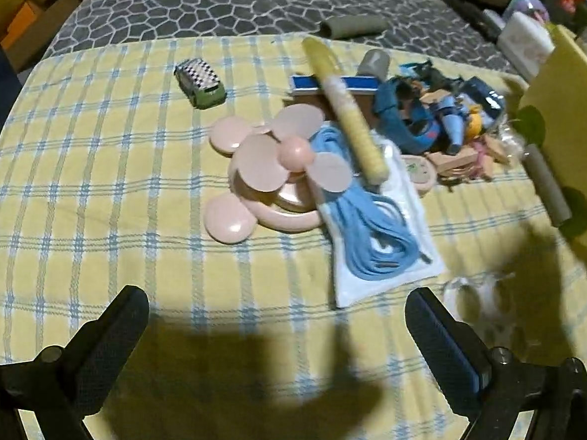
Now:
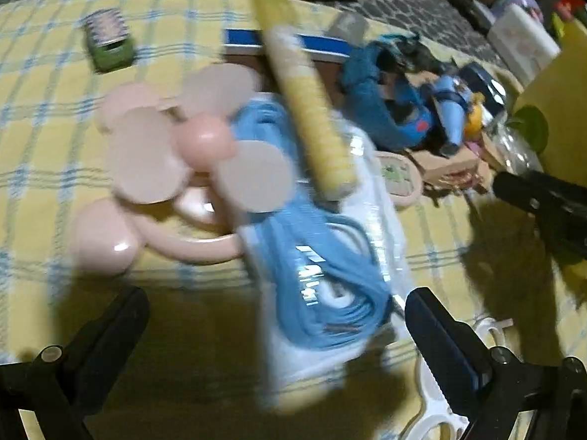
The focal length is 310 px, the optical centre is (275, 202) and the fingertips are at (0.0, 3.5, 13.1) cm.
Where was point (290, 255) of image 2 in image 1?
[352, 220]
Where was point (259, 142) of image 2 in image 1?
[327, 153]
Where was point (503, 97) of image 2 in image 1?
[501, 103]
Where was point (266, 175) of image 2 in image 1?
[335, 173]
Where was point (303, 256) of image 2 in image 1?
[360, 220]
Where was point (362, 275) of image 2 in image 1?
[398, 231]
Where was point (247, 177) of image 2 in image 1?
[324, 174]
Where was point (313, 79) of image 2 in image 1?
[358, 112]
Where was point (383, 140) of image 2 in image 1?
[405, 146]
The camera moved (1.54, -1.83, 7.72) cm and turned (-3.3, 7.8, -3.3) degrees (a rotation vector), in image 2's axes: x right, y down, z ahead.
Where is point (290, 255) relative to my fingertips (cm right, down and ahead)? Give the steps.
In image 1: (352, 220)
Lens distortion: small
Corrected for the turn = (352, 220) rotated by (3.3, -7.8, 3.3) degrees = (308, 205)
Shift in y = 205 - 255 = -50 px
Pixels from centre = 205 - 202 = 3 px
Depth = (focal length · move down - pixels from centre · move ahead) / shift = (310 · (-1.83) - 3 · 7.72) / (-50) = (-567.3 - 23.16) / (-50) = -590.46 / (-50) = 11.8 cm
Right of the camera = (x - centre x) · depth / focal length = (290 - 275) · 11.8 / 310 = 0.6 cm
Down from the camera = (y - centre y) · depth / focal length = (255 - 202) · 11.8 / 310 = 2.0 cm
Offset = (right, down, depth) - fingertips = (0.6, 2.0, 11.8) - (0.0, 3.5, 13.1) = (0.6, -1.5, -1.3) cm
If I closed now, would that point be between the fingertips? maybe
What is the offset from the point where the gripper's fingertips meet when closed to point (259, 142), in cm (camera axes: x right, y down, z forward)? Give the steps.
In image 1: (327, 153)
Lens distortion: small
Corrected for the turn = (327, 153) rotated by (3.3, -7.8, 3.3) degrees = (288, 137)
Shift in x = 288 - 259 = 29 px
Pixels from centre = 288 - 275 = 13 px
Depth = (focal length · move right - pixels from centre · move ahead) / shift = (310 · 1.54 - 13 · 7.72) / 29 = (477.4 - 100.36) / 29 = 377.04 / 29 = 13.0 cm
Right of the camera = (x - centre x) · depth / focal length = (259 - 275) · 13.0 / 310 = -0.7 cm
Down from the camera = (y - centre y) · depth / focal length = (142 - 202) · 13.0 / 310 = -2.5 cm
Offset = (right, down, depth) - fingertips = (-0.7, -2.5, 13.0) - (0.0, 3.5, 13.1) = (-0.7, -6.0, -0.1) cm
If I closed now, would that point be between the fingertips? no
